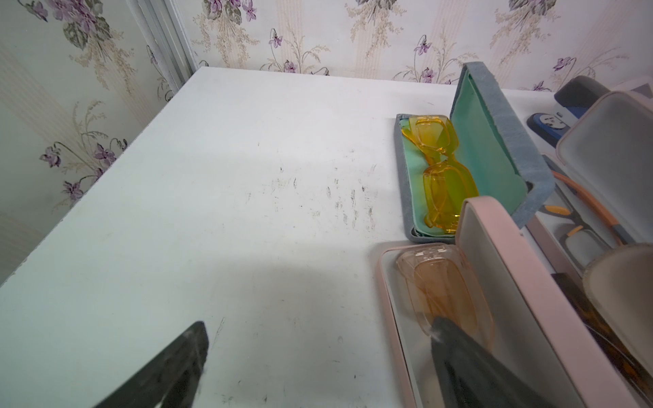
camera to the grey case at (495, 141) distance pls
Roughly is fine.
17 cm
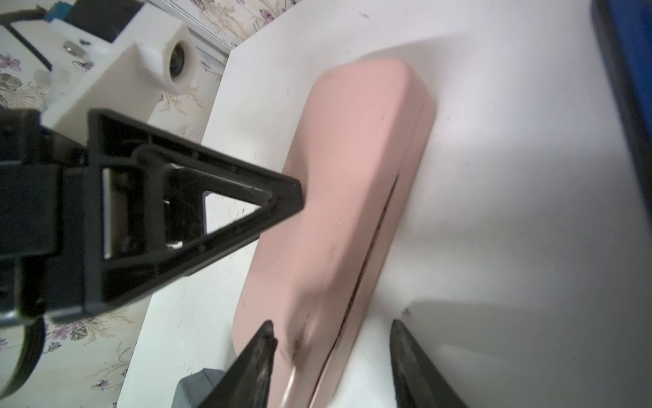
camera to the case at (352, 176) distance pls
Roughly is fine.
9 cm
